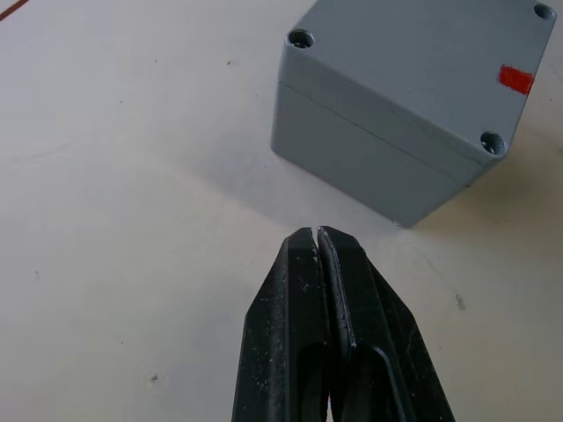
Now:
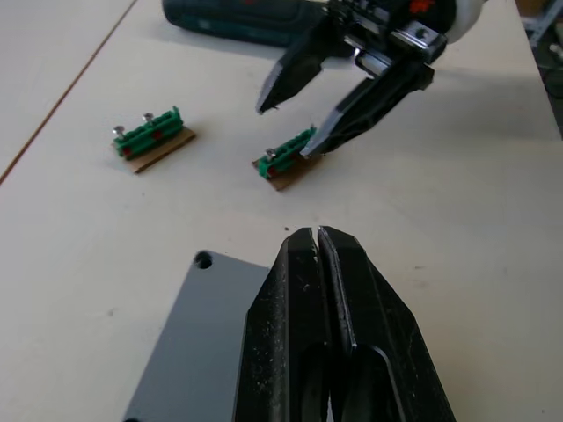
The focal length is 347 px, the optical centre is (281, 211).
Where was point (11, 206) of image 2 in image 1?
out of view
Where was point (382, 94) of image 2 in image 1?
moved
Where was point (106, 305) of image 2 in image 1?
[227, 57]
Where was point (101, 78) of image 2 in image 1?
out of view
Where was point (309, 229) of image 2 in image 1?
on the gripper
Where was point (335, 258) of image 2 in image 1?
on the gripper
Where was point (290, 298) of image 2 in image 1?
on the gripper
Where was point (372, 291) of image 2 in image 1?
on the gripper
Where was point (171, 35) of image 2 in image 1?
out of view
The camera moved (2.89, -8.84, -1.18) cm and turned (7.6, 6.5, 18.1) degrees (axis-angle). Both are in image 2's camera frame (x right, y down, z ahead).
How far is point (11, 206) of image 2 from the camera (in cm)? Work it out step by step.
Same point in image 1: out of view, so can't triangulate
Depth by eye ≈ 21.1 cm
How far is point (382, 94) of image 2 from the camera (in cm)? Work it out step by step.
Same point in image 1: it moved, so can't triangulate
Depth by eye ≈ 18.8 cm
